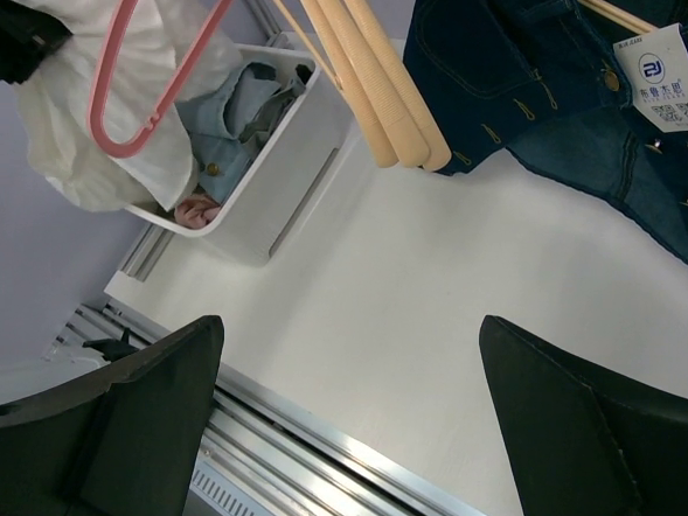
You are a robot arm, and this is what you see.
Tell me the distance between the camera and the point at (46, 225). -> around 31.4 inches
quick check: the point at (150, 318) or the point at (661, 151) closer to cam? -> the point at (661, 151)
How far away does the point at (567, 82) sit from the point where this was shot? -> around 15.7 inches
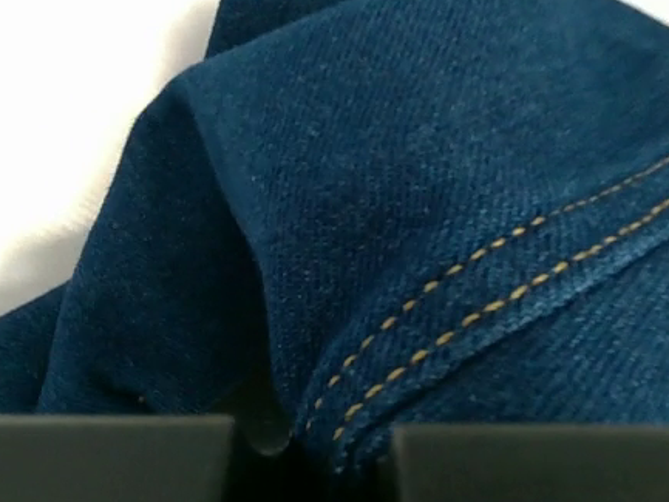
Tell me the distance between the camera and the point at (662, 102). -> around 3.9 inches
quick check: the point at (121, 122) or the point at (427, 325) closer to cam? -> the point at (427, 325)
How far away does the point at (490, 5) sit from the point where this was shot? -> around 3.9 inches
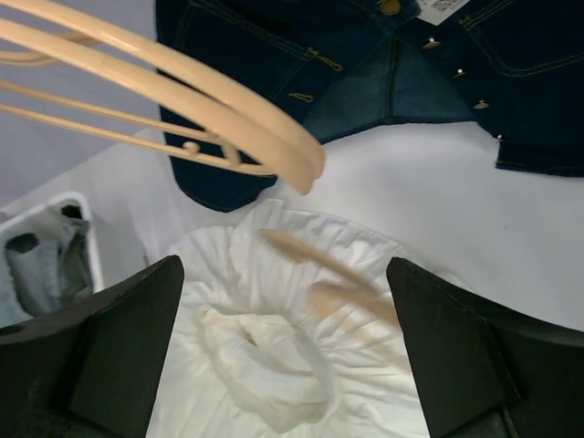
Tell me the distance between the camera and the point at (26, 18). -> around 7.6 inches
quick check: the point at (353, 64) or the point at (501, 287) closer to cam? -> the point at (353, 64)
How far away does the point at (18, 123) sit from the point where this was shot? -> around 24.4 inches
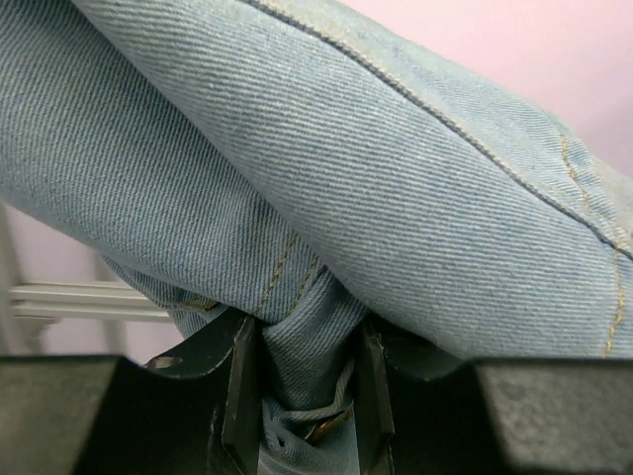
Tell me the distance between the camera and the point at (157, 256). -> around 3.6 inches
quick check: the point at (303, 392) or the point at (490, 282) closer to cam? -> the point at (490, 282)
How far away does the point at (45, 60) sit from the point where this was shot? -> around 3.2 inches
